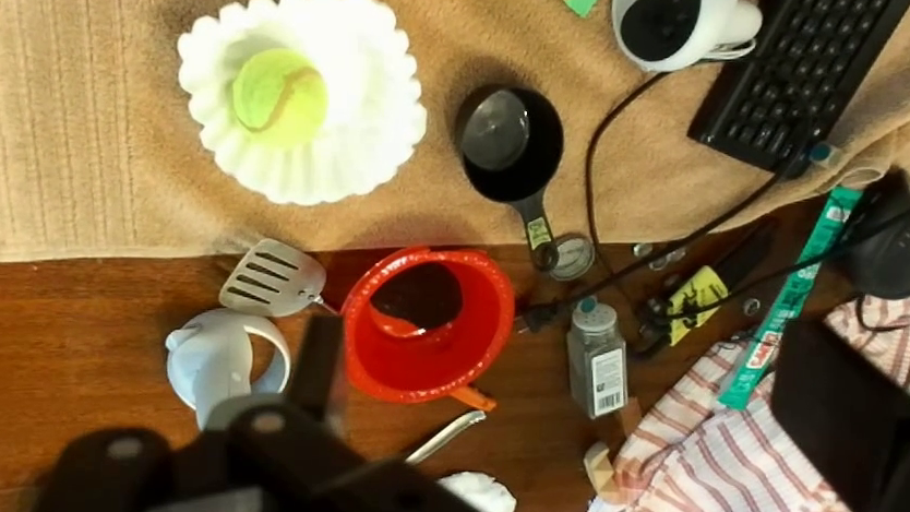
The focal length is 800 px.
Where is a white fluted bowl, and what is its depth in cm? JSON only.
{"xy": [367, 104], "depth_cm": 56.8}
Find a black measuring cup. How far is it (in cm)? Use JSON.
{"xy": [540, 147], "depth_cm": 62.3}
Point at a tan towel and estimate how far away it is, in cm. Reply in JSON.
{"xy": [61, 82], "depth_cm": 51.5}
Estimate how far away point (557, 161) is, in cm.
60.8
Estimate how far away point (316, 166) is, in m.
0.570
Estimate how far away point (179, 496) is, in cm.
11.0
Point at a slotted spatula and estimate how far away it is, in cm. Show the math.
Pixel: (271, 278)
Edges: (278, 241), (278, 316)
Apparent span = 316 − 241 = 75 px
Actual span ≈ 6.1 cm
Distance = focal length × actual span / apparent span = 800 × 6.1 / 75 = 65.1 cm
